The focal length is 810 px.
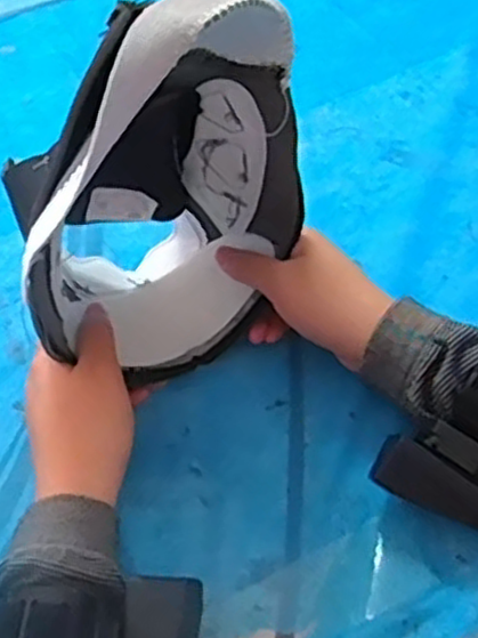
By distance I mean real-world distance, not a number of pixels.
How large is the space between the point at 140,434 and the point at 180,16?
0.275 metres

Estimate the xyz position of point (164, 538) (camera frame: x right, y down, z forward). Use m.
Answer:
(-0.043, 0.123, 0.487)

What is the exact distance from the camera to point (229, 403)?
528mm

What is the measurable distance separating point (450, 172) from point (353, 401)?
234mm

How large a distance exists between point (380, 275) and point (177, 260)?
14.5 centimetres

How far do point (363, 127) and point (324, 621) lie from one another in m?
0.398

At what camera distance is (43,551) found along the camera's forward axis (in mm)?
405

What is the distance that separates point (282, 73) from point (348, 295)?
0.457 feet

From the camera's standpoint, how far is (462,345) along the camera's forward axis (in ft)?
1.537

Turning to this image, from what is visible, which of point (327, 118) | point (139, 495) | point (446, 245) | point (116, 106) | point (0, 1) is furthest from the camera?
point (0, 1)

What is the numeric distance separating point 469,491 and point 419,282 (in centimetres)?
17.4

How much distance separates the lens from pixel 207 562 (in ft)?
1.572

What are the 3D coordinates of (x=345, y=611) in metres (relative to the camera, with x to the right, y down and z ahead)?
(0.054, 0.150, 0.457)

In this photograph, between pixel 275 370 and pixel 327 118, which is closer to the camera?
pixel 275 370

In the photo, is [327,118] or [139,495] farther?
[327,118]

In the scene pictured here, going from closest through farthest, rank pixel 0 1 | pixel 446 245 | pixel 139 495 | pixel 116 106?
pixel 116 106 → pixel 139 495 → pixel 446 245 → pixel 0 1

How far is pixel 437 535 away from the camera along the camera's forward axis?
48.5 centimetres

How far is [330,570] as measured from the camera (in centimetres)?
47.3

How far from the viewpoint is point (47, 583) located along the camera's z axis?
400mm

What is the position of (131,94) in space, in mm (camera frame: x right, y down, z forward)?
(-43, -91, 319)

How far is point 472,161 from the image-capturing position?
658mm

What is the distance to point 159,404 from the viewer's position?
0.527m

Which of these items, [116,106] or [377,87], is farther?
[377,87]
